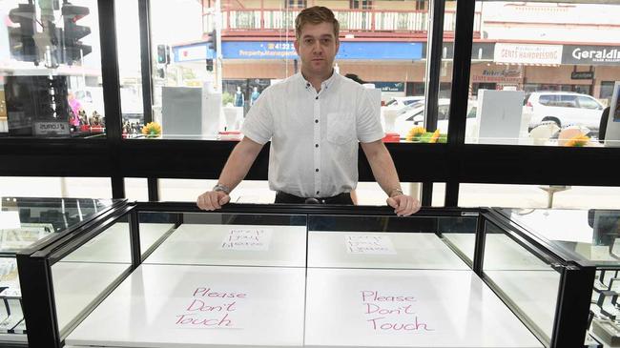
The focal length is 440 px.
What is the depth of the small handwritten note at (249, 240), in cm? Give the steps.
Edge pixels: (223, 238), (270, 239)
True size ~ 14.9 cm
Size in pixels = sqrt((270 - 223)**2 + (239 - 238)**2) = 47 px
Depth = focal length * true size / size in pixels = 440 * 14.9 / 47 = 139.5 cm
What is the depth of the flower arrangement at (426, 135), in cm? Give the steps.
Edge pixels: (407, 133), (446, 137)
True size ~ 23.8 cm
Size in pixels = sqrt((446 - 407)**2 + (137 - 133)**2) = 39 px
Depth = focal length * true size / size in pixels = 440 * 23.8 / 39 = 268.5 cm
